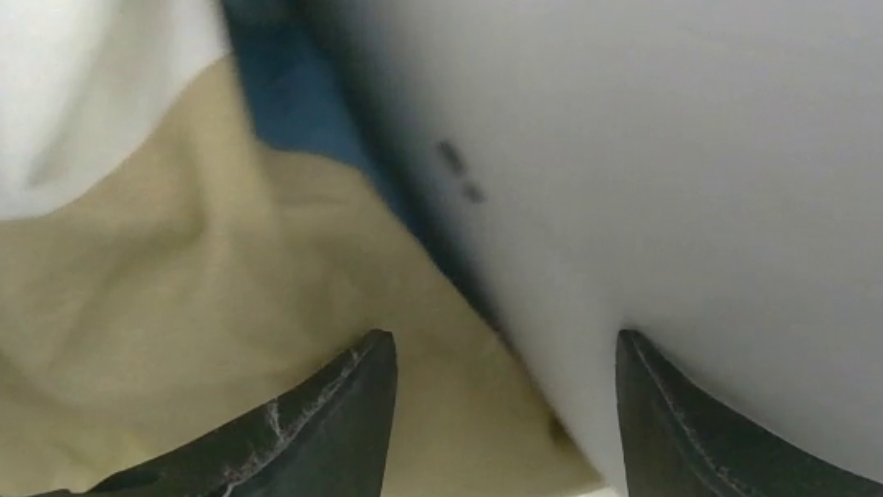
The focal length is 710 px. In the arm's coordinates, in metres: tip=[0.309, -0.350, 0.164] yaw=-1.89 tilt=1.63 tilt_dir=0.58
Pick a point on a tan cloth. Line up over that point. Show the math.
Tan cloth: at (59, 337)
Going straight down, the gripper lands at: (248, 363)
Gap right in the picture ≈ -0.009 m
Gap up in the picture ≈ -0.009 m (as if seen from straight overhead; perspective puts the point's pixel above the landing spot)
Picture right, in the arm's axes = (cos(yaw), sin(yaw)) = (cos(-1.89), sin(-1.89)) = (-0.314, -0.949)
Picture up, in the arm's axes = (-sin(yaw), cos(yaw)) = (0.949, -0.314)
Move = gap right × picture right + gap up × picture up = -0.009 × (-0.314, -0.949) + (-0.009) × (0.949, -0.314) = (-0.006, 0.011) m
Target = tip + move = (0.309, -0.350) + (-0.006, 0.011) = (0.303, -0.339) m
Length of the move = √((-0.006)² + 0.011²) = 0.013 m
Lined up before the move (within 0.02 m)? 0.013 < 0.02, so yes
